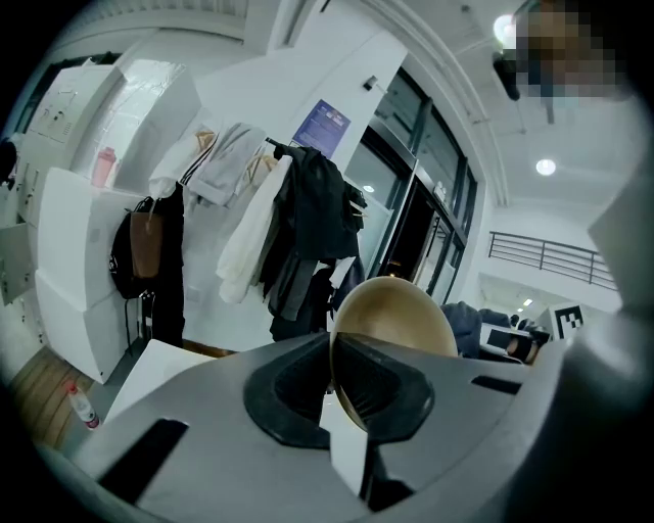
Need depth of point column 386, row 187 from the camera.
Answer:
1.83 metres or so.
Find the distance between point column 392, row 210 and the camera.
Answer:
It's 1.82 metres away.
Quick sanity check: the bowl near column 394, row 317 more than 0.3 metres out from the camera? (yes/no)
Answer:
No.
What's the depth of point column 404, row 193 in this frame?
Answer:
I'd estimate 1.77 metres.
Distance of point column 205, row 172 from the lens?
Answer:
That's 0.47 metres.
